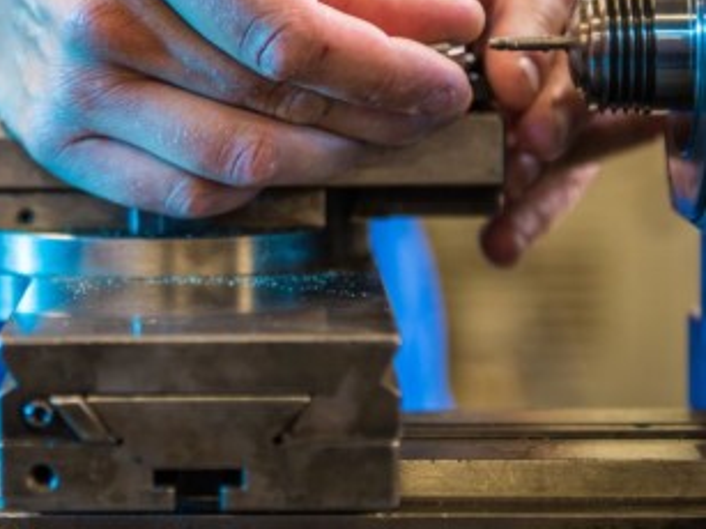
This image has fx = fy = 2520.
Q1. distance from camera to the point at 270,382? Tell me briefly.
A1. Estimated at 69.6 cm.

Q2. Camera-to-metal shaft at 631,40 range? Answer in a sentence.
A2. It's about 76.2 cm away.

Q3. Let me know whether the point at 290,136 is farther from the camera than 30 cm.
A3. Yes.

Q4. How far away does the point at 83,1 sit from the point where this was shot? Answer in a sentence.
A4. The depth is 77.5 cm.

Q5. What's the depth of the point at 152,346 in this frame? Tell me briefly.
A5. About 69.4 cm.

